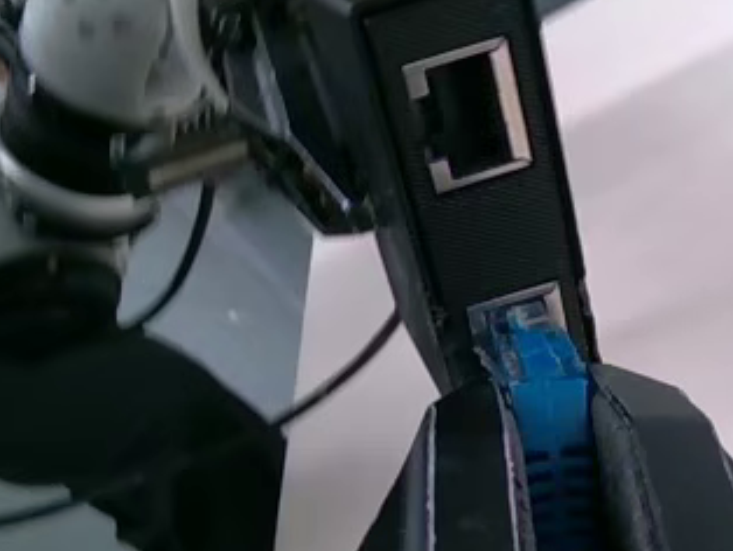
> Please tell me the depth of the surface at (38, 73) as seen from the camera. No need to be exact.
12 inches
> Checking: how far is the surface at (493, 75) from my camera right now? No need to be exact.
4 inches
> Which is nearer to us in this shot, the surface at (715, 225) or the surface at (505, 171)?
the surface at (505, 171)
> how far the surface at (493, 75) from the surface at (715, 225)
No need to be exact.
11 inches
